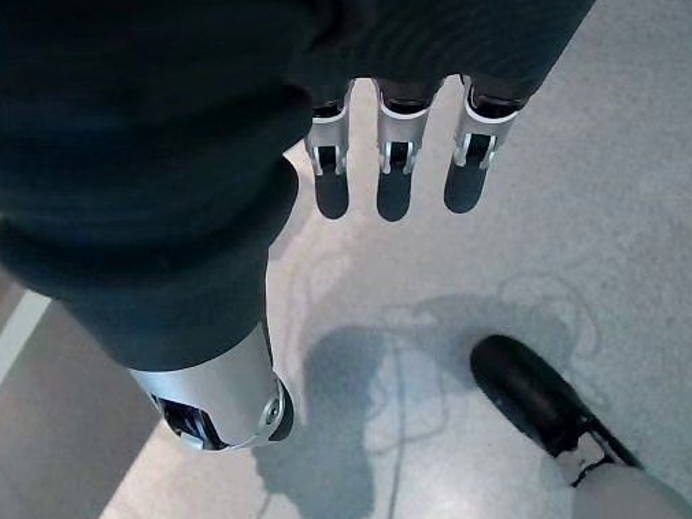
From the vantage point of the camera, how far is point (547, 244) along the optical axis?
53.6 centimetres

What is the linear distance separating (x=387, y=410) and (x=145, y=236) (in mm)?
501

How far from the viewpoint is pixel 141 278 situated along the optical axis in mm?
80

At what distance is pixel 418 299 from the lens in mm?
561

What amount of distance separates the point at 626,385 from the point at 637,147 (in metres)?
0.285

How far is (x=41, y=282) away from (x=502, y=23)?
0.093 meters

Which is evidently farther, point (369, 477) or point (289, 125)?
point (369, 477)

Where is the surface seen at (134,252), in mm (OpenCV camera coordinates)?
(-38, -1, 78)

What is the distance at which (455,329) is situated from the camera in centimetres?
53.7

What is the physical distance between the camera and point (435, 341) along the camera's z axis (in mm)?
539

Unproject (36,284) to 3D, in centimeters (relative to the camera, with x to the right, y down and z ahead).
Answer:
(-5.6, 0.5, 7.9)

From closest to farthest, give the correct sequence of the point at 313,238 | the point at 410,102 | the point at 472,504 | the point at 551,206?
the point at 410,102, the point at 472,504, the point at 551,206, the point at 313,238

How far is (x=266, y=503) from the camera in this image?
1.767 ft

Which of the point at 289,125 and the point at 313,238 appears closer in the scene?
the point at 289,125

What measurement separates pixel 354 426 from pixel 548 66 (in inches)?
19.95

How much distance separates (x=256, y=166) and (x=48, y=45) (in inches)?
1.25

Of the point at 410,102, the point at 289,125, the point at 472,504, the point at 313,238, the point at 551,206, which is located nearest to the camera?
the point at 289,125

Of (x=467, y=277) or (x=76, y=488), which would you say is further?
(x=76, y=488)

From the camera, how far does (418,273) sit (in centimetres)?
57.2

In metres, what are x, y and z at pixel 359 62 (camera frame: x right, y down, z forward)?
(0.003, -0.036, 0.084)

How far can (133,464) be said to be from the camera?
2.044ft

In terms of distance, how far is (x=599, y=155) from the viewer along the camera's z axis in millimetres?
551

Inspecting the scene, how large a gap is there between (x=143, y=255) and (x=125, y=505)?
70.2cm
